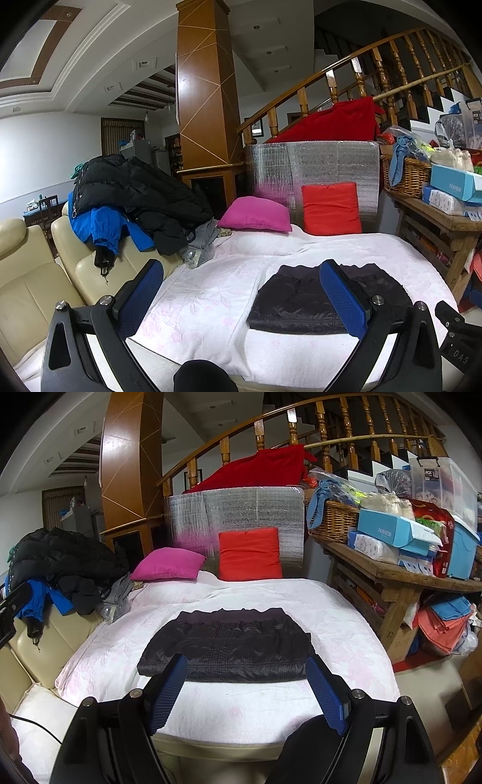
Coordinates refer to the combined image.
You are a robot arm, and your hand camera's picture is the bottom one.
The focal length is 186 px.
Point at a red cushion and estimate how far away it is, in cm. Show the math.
Location: (250, 555)
Endpoints: (219, 557), (279, 553)
Size in pixels = √((279 - 219)² + (557 - 553)²) = 60 px
Real size ≈ 38.7 cm
Depth = focal length × real size / size in pixels = 186 × 38.7 / 60 = 120.0 cm
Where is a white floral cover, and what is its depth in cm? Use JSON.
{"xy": [229, 711], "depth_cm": 39.7}
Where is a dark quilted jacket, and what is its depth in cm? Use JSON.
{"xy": [229, 648], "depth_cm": 48.7}
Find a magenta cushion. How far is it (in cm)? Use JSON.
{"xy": [169, 565], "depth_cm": 89.2}
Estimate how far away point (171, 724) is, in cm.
37.0
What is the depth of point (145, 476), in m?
0.91
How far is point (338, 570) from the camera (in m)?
1.24
